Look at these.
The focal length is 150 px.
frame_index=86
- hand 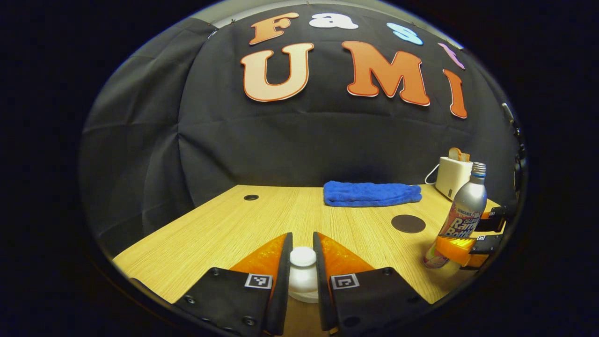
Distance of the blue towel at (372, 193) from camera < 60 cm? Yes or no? Yes
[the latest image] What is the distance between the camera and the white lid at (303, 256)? 10.0 cm
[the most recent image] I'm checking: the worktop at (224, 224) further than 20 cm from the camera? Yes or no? Yes
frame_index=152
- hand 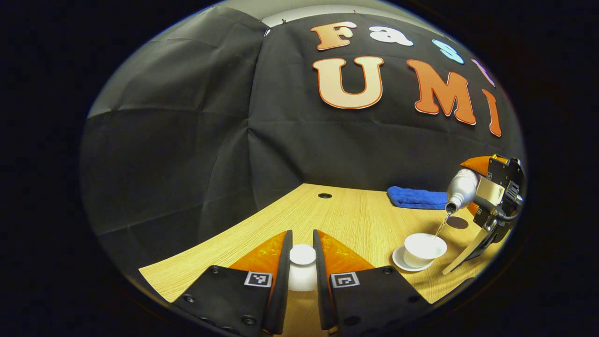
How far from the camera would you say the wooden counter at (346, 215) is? 41.4 cm
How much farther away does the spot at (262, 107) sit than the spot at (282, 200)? 13.1 cm
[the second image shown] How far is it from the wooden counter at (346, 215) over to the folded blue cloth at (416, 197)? 30.2 cm
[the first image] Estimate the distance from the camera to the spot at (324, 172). 60.1 cm
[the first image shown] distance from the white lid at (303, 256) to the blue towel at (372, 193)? 42.2 cm
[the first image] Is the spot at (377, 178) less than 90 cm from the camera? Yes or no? Yes
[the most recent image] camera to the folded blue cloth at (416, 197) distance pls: 43.4 cm
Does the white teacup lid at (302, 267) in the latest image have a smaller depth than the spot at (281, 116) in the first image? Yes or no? Yes
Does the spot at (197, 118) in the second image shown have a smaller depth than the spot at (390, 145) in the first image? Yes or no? Yes
